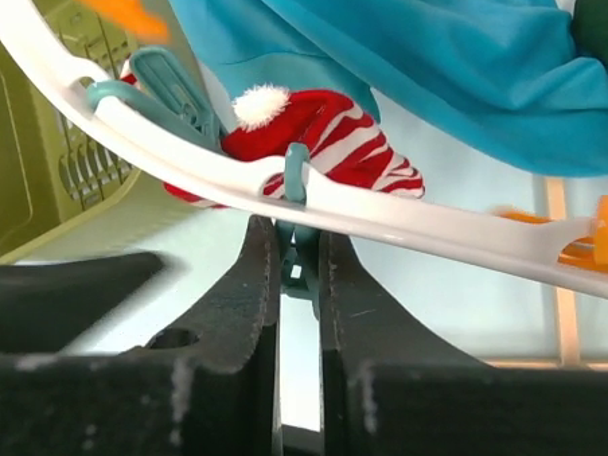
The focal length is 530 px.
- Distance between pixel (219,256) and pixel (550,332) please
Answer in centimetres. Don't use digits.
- thirty-two centimetres
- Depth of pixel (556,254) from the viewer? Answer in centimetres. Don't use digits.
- twelve centimetres
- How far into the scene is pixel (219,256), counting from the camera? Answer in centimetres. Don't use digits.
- fifty-six centimetres
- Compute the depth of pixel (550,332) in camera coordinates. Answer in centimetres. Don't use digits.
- forty-six centimetres
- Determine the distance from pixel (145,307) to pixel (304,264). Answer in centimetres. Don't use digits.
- forty-eight centimetres
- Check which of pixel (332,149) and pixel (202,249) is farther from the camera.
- pixel (202,249)
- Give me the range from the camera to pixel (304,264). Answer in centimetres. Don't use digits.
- fourteen centimetres
